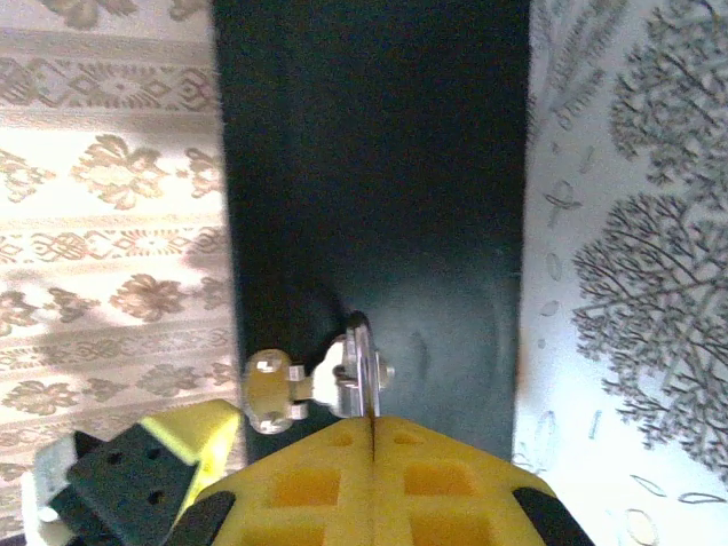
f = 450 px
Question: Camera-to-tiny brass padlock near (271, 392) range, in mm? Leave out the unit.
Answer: 113

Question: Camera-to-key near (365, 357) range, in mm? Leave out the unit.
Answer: 100

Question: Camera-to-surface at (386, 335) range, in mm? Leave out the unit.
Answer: 127

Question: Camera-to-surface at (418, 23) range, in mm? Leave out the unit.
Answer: 113

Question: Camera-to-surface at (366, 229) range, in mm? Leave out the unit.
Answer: 119

